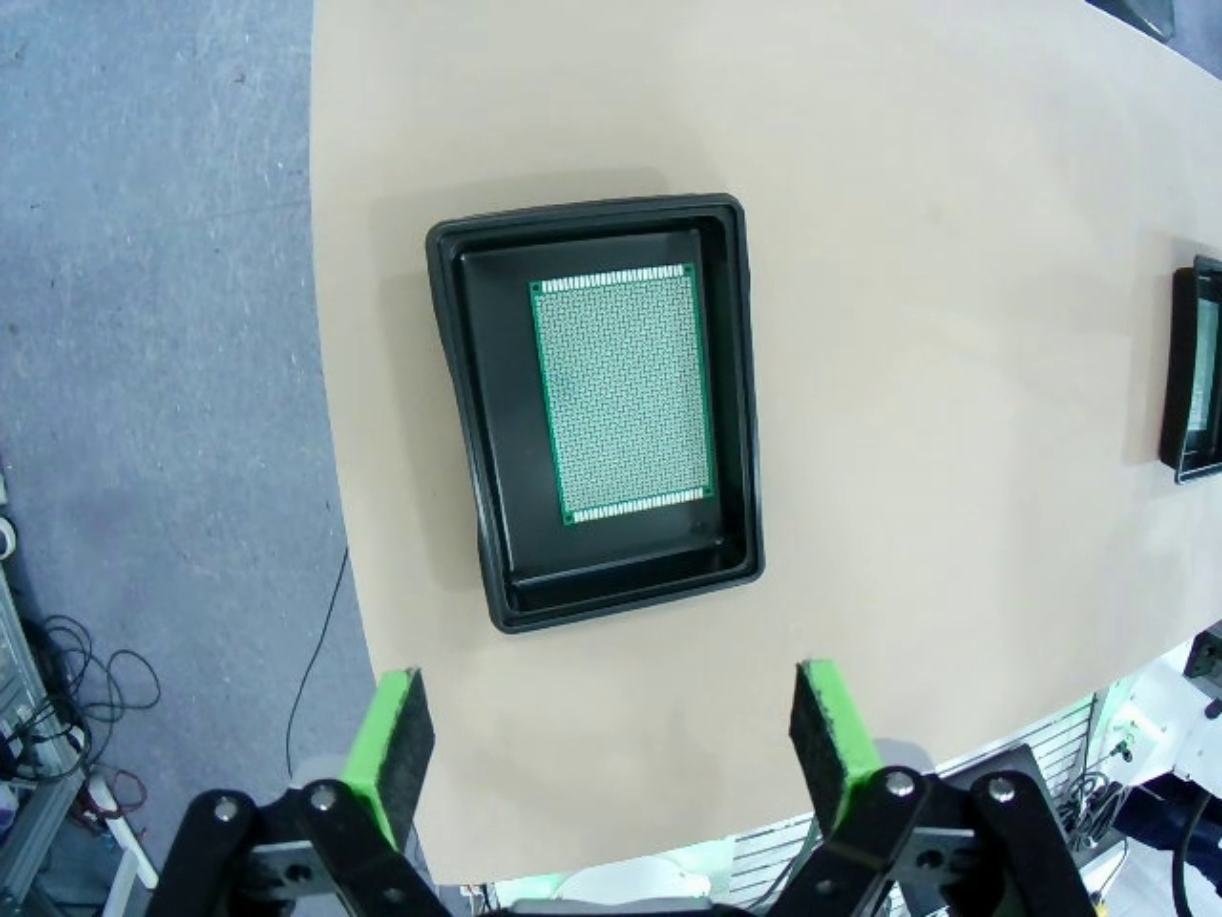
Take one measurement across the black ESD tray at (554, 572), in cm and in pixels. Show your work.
Physical span ~ 13.2 cm
Opposite edges: (463, 428), (753, 389)
Apparent span = sqrt((753 - 463)**2 + (428 - 389)**2) = 293 px
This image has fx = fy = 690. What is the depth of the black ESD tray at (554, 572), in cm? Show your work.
Depth = focal length * physical span / apparent span = 690 * 13.2 / 293 = 31.1 cm
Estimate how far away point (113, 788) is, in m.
1.206
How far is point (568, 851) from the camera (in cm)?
40.4
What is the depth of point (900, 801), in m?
0.091
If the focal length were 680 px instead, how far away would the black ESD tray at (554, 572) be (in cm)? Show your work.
Depth = focal length * physical span / apparent span = 680 * 13.2 / 293 = 30.6 cm
